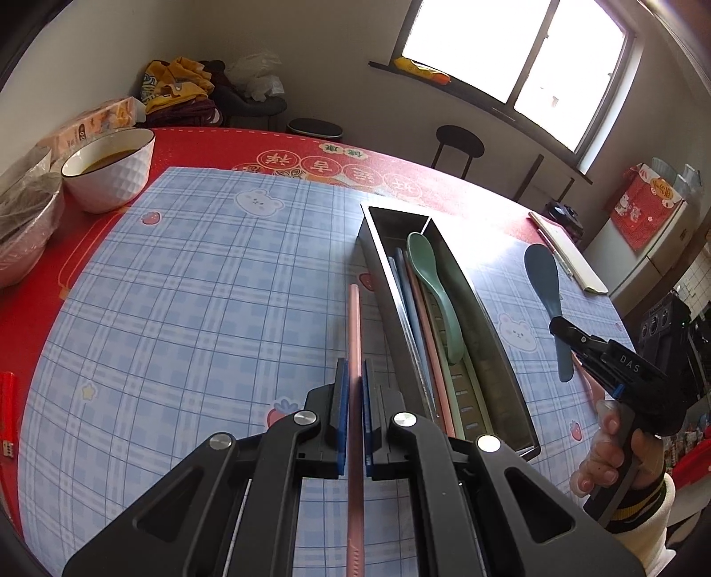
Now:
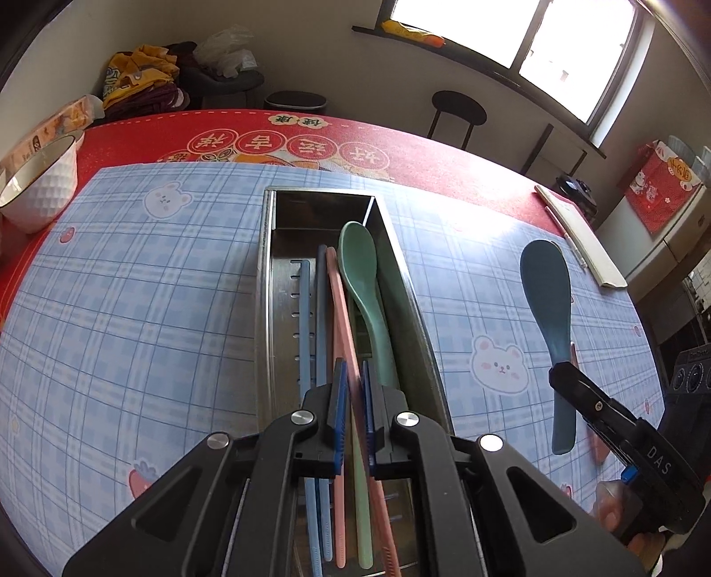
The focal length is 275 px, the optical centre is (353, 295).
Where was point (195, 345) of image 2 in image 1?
[322, 308]
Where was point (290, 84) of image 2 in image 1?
[309, 112]
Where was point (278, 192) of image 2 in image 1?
[369, 207]
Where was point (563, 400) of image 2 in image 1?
[559, 340]
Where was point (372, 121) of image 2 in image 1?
[381, 151]
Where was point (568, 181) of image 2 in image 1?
[556, 207]
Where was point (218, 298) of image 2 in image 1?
[333, 277]
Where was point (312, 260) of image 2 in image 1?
[392, 258]
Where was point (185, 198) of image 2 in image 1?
[276, 203]
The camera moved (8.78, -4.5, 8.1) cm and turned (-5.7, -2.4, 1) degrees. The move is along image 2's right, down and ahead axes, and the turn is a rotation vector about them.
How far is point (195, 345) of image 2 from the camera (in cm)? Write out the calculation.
Match in image 1: (322, 308)
Lens distortion: too large to triangulate
Depth by eye ~ 15.8 cm
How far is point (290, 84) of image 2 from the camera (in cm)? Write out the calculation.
Match in image 1: (309, 112)
Lens distortion: too large to triangulate
Depth by eye ~ 85.5 cm
